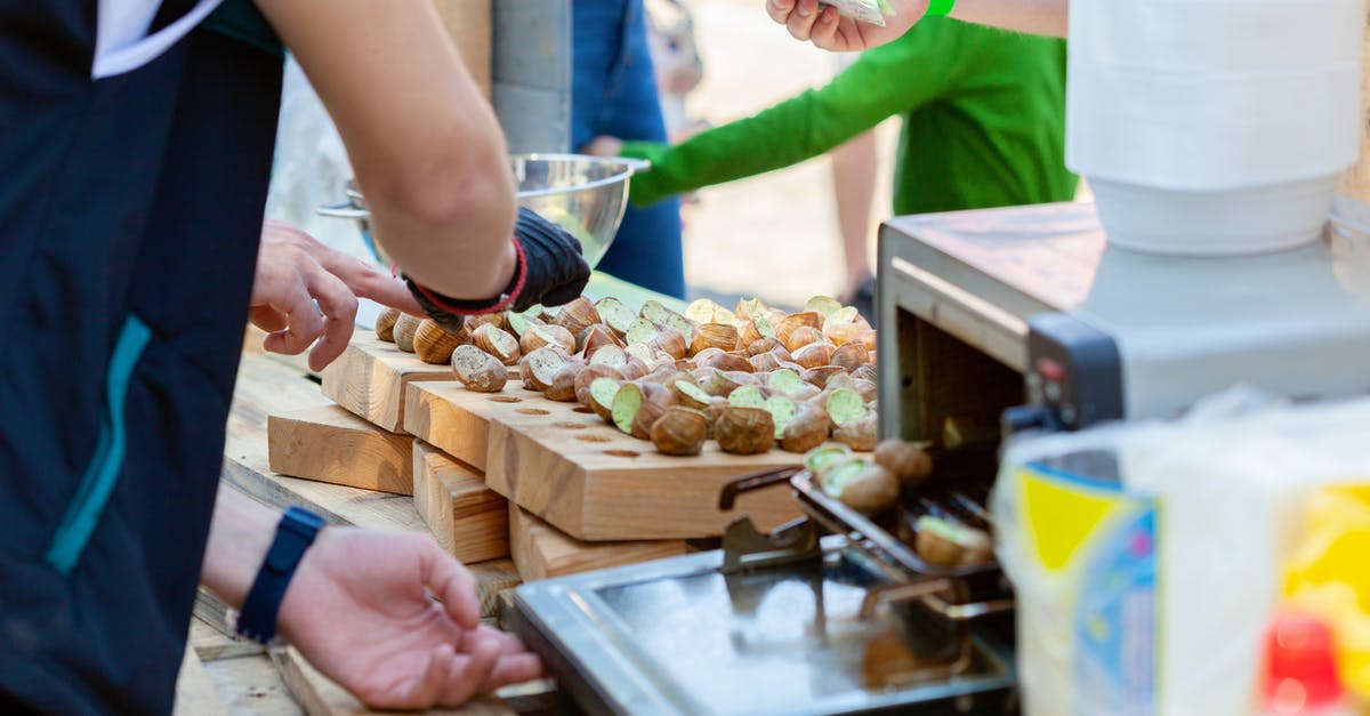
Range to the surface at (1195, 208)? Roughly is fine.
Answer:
159 cm
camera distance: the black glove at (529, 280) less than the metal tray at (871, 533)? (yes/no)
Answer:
no
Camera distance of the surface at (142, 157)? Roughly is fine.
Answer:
153 cm
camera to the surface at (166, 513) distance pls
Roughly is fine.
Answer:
159 cm
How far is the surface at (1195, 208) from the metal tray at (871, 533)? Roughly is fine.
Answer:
31 cm
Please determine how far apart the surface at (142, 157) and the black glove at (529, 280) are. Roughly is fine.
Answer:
40 cm
